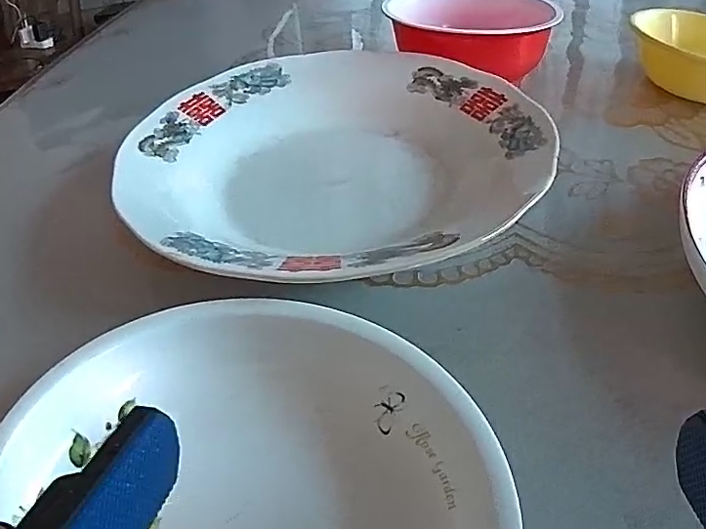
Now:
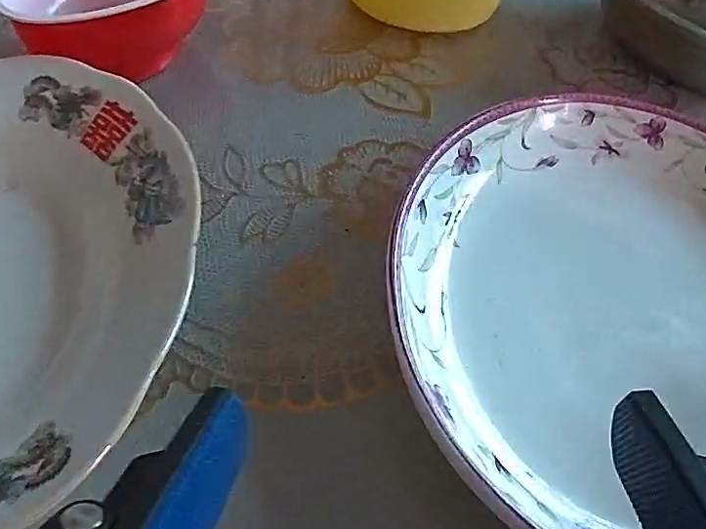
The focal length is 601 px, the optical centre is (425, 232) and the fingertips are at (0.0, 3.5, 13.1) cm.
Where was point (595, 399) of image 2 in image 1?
out of view
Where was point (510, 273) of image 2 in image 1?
out of view
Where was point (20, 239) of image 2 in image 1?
[399, 163]
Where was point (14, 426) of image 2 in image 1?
[396, 242]
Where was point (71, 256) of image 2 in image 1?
[446, 174]
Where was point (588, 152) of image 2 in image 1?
out of view
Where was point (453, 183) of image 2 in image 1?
out of view
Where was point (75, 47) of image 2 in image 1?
[454, 54]
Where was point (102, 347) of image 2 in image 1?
[483, 204]
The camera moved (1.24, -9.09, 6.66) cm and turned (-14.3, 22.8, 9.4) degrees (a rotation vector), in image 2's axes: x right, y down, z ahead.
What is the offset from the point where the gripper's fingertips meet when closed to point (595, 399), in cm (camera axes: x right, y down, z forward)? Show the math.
In image 1: out of view, so can't triangulate
Depth by eye ≈ 17.6 cm
Right of the camera ≈ 5.3 cm
Down from the camera ≈ 5.2 cm
Offset = (right, down, depth) − fingertips = (5.3, 5.2, 17.6) − (0.0, 3.5, 13.1) = (5.3, 1.7, 4.5) cm
Is that point where the fingertips would close? no
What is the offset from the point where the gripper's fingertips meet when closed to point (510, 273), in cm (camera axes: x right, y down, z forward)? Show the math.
In image 1: out of view, so can't triangulate
Depth by eye ≈ 20.0 cm
Right of the camera = (x − centre x) × depth ÷ focal length = (510 − 425) × 20.0 ÷ 601 = 2.8 cm
Down from the camera = (y − centre y) × depth ÷ focal length = (273 − 232) × 20.0 ÷ 601 = 1.4 cm
Offset = (right, down, depth) − fingertips = (2.8, 1.4, 20.0) − (0.0, 3.5, 13.1) = (2.8, -2.1, 6.9) cm
Is that point where the fingertips would close? no
